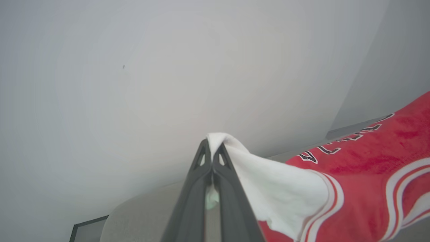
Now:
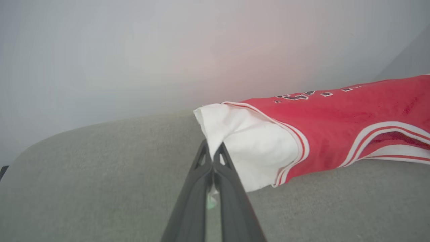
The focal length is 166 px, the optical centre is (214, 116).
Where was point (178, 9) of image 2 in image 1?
[182, 118]
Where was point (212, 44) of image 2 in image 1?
[201, 127]
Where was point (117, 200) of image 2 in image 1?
[159, 216]
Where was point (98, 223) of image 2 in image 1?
[151, 227]
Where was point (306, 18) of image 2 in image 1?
[248, 110]
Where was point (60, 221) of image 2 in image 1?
[133, 228]
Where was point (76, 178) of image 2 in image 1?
[137, 208]
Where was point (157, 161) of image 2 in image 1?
[176, 196]
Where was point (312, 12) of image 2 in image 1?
[250, 107]
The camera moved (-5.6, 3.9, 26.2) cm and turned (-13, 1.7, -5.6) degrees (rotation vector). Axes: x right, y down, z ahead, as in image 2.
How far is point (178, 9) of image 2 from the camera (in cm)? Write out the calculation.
Same point in image 1: (182, 118)
Lens distortion: small
With the camera's turn undone = (182, 118) rotated by (13, -1.7, 5.6) degrees = (178, 76)
Parallax in y = 76 − 9 = 67 px
Pixels from centre = 76 − 116 = -40 px
Depth = (focal length × move down − pixels from centre × move ahead) / parallax = (166 × 3.9 − (-40) × 26.2) / 67 = (647.4 − (-1048)) / 67 = 1695.4 / 67 = 25.3 cm
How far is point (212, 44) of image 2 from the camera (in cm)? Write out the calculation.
Same point in image 1: (201, 127)
Lens distortion: small
With the camera's turn undone = (201, 127) rotated by (13, -1.7, 5.6) degrees = (197, 88)
Parallax in y = 88 − 44 = 44 px
Pixels from centre = 88 − 116 = -28 px
Depth = (focal length × move down − pixels from centre × move ahead) / parallax = (166 × 3.9 − (-28) × 26.2) / 44 = (647.4 − (-733.6)) / 44 = 1381 / 44 = 31.4 cm
